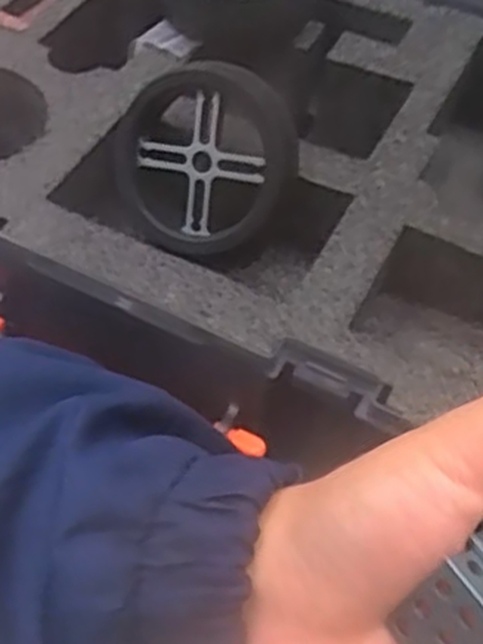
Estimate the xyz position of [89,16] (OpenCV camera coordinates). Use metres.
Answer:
(-0.067, -0.131, 0.374)

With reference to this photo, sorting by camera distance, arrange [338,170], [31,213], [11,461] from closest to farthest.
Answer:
[11,461]
[31,213]
[338,170]

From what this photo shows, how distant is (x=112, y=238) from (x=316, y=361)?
3.31 inches

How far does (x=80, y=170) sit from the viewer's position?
0.308 m

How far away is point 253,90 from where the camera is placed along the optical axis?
298 millimetres

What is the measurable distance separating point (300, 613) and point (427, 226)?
6.26 inches

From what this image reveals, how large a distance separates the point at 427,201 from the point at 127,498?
167 millimetres

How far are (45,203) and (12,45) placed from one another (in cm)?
9.7

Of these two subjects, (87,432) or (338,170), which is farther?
(338,170)

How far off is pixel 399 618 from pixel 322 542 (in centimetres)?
2.4

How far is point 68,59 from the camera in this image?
349mm

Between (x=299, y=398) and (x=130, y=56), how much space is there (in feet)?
0.576

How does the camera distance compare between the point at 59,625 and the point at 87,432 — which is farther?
the point at 87,432

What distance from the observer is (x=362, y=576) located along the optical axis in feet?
0.602

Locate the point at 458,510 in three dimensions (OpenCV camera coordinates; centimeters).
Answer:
(4.6, 4.0, 17.9)

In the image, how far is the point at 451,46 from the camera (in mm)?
377

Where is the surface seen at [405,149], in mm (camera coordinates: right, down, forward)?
(61, -64, 332)

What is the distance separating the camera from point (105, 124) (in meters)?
0.325

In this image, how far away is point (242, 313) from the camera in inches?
10.57

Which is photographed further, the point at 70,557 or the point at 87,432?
the point at 87,432

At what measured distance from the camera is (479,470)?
18.0 cm

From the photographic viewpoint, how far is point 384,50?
0.373 metres

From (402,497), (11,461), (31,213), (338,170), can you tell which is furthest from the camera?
(338,170)
